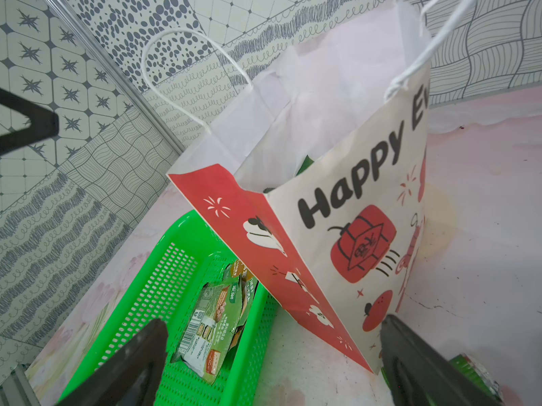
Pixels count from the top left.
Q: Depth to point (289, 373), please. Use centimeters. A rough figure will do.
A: 29 centimeters
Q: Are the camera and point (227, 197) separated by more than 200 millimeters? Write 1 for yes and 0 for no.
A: 0
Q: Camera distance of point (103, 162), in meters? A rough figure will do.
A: 0.72 meters
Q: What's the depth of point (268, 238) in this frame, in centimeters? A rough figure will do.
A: 18 centimeters
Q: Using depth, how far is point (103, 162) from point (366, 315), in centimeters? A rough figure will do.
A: 84 centimeters
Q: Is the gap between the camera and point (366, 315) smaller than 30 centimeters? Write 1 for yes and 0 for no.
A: 1
